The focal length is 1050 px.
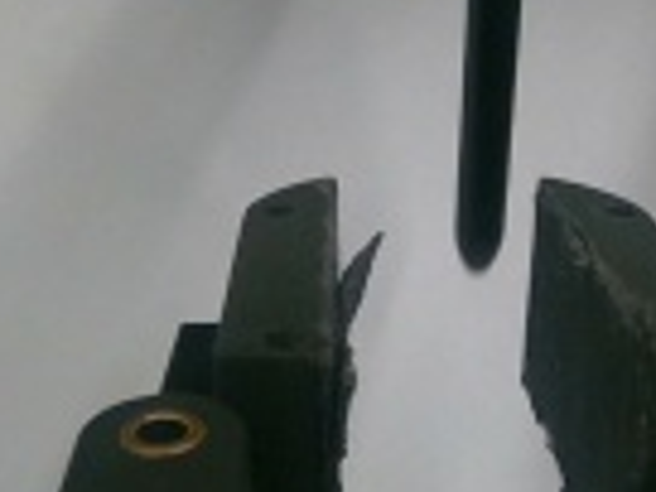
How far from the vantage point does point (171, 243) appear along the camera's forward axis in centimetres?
21.1

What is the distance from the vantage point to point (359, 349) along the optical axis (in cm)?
19.9

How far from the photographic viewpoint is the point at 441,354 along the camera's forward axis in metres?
0.199

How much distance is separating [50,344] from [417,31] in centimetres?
11.1

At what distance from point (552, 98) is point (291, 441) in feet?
0.565

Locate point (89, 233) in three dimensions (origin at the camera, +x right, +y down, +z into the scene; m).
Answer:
(-0.048, -0.003, 0.211)

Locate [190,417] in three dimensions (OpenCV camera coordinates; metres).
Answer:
(-0.010, 0.012, 0.076)

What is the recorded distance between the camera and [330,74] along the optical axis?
237mm

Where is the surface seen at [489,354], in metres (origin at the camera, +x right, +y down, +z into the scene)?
(0.031, 0.020, 0.199)

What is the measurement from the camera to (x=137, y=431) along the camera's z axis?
0.075 m

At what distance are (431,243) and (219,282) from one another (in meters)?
0.043

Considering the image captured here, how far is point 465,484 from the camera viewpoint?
0.607 feet

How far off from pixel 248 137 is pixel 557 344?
130 mm

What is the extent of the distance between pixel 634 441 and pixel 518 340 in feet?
0.400

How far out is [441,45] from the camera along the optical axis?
0.797ft

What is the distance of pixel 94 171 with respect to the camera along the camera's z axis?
21.9 centimetres

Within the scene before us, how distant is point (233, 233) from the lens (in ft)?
0.695

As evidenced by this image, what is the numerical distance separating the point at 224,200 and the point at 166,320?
0.098 feet
